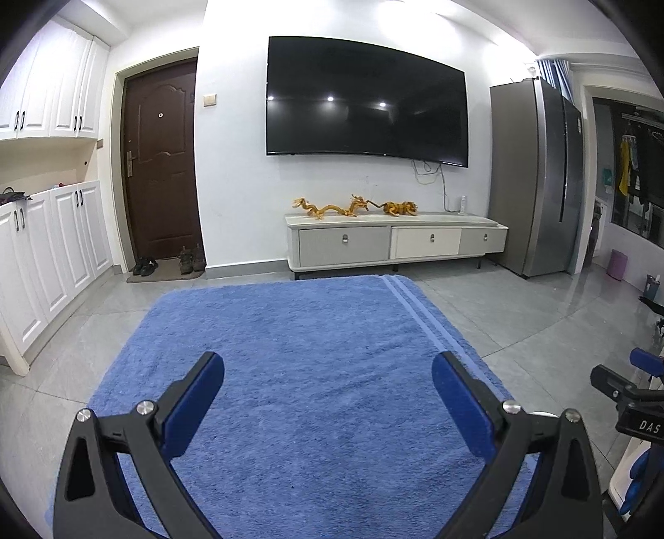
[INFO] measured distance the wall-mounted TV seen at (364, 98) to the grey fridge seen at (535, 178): 145 cm
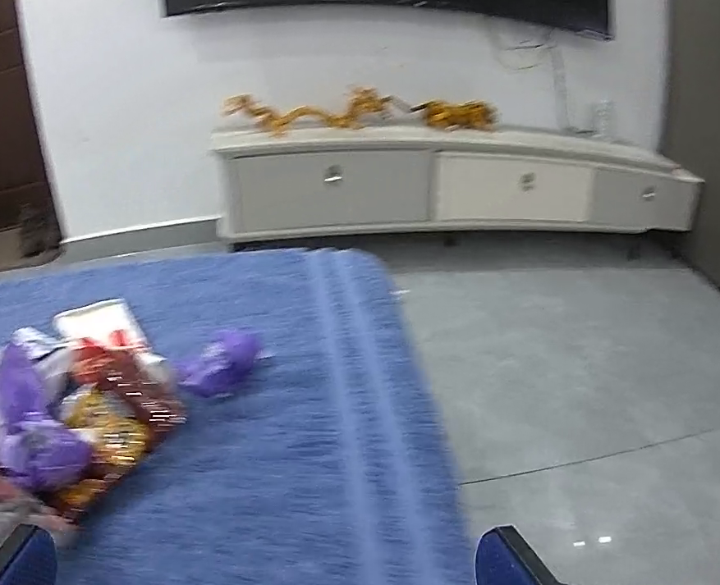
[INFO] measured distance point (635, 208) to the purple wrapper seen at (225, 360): 183 cm
